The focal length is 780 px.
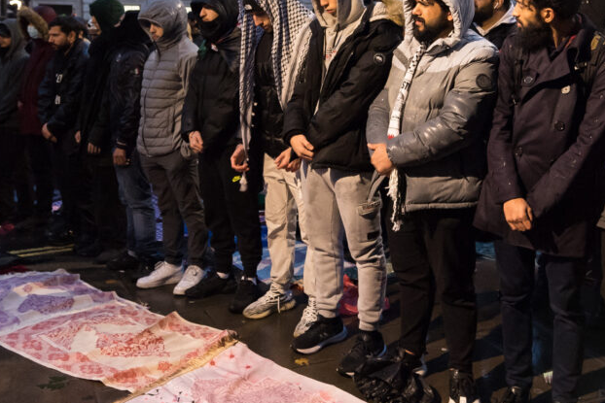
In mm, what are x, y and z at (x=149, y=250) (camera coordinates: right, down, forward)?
(-1280, 406, 6504)

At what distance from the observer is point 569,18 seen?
130 inches

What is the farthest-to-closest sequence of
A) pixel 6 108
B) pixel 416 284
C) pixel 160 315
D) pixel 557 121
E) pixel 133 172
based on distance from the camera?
pixel 6 108 → pixel 133 172 → pixel 160 315 → pixel 416 284 → pixel 557 121

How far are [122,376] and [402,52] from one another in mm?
2273

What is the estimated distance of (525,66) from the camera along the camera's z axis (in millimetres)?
3412

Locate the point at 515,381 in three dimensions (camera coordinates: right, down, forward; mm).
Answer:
(985, 833, 3592)

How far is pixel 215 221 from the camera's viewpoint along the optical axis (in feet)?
18.6

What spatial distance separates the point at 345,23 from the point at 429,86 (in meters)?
0.86

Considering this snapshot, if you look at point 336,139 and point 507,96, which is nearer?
point 507,96

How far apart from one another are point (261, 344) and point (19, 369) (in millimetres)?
1382

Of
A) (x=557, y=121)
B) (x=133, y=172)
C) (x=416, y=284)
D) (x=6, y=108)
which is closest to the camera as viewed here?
(x=557, y=121)

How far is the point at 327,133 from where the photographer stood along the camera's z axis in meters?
4.21

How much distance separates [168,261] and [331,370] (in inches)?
90.4

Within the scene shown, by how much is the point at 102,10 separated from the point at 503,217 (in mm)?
4394

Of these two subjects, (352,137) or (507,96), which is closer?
(507,96)

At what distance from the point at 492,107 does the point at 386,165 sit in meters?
0.57

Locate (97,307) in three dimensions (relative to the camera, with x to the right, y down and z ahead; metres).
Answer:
(-1.42, 0.74, 5.41)

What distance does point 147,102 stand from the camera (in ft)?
19.2

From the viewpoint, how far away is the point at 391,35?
4164 mm

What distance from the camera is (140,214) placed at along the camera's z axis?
645cm

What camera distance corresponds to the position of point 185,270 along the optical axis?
6018 mm

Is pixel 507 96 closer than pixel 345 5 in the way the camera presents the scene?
Yes

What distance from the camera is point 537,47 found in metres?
3.38
